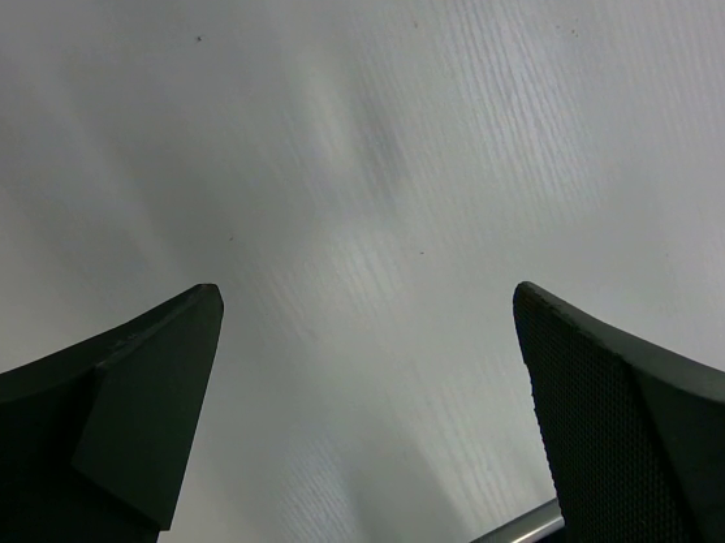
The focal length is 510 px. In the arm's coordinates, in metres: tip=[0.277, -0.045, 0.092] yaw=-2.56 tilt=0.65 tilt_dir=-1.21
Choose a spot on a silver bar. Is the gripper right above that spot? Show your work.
Silver bar: pixel (544, 520)
Where the gripper would land: (335, 234)
Gap right in the image ≈ 0.121 m
Gap up in the image ≈ -0.180 m
Image right, in the arm's axes = (cos(yaw), sin(yaw)) = (cos(-2.56), sin(-2.56)) = (-0.836, -0.549)
Image up, in the arm's axes = (-sin(yaw), cos(yaw)) = (0.549, -0.836)
Move = gap right × image right + gap up × image up = 0.121 × (-0.836, -0.549) + (-0.180) × (0.549, -0.836) = (-0.200, 0.084) m
New position = tip + move = (0.277, -0.045) + (-0.200, 0.084) = (0.077, 0.039) m
Length of the move = √((-0.200)² + 0.084²) = 0.217 m
Lined up (within 0.02 m)? 0.217 ≥ 0.02, so no
